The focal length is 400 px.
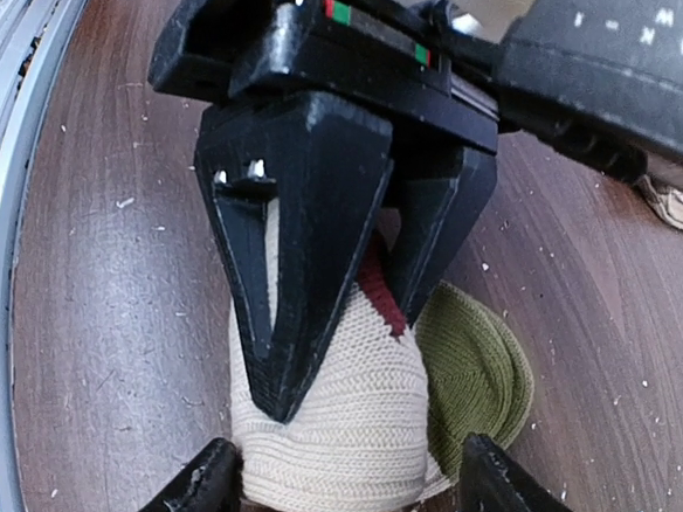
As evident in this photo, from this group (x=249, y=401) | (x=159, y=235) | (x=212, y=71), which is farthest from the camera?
(x=159, y=235)

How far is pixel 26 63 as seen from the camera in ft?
0.575

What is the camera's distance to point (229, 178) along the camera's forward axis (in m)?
0.094

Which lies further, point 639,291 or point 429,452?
point 639,291

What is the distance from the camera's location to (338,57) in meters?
0.067

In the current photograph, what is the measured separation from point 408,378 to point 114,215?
130mm

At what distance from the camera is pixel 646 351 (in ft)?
0.527

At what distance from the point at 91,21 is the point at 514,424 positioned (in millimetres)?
325

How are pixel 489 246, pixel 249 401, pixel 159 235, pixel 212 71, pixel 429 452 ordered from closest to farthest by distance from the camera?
1. pixel 212 71
2. pixel 249 401
3. pixel 429 452
4. pixel 159 235
5. pixel 489 246

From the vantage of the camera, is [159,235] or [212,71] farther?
[159,235]

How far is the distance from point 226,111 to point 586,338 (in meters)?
0.174

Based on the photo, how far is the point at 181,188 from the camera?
0.155 meters

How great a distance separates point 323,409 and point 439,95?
7.8cm

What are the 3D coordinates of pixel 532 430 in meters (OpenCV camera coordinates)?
(0.076, 0.070, 0.136)

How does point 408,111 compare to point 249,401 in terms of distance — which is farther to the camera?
point 249,401

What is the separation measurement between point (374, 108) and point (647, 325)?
0.640 ft

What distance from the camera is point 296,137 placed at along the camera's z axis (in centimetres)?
7.0

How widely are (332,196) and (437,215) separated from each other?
3.6 centimetres

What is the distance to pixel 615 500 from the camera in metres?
0.125

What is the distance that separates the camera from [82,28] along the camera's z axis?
0.192 m

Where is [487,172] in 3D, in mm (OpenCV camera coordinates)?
(39, -22, 101)

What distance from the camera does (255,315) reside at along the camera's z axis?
97 mm

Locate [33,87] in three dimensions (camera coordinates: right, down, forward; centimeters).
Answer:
(-17.7, -9.5, 16.6)
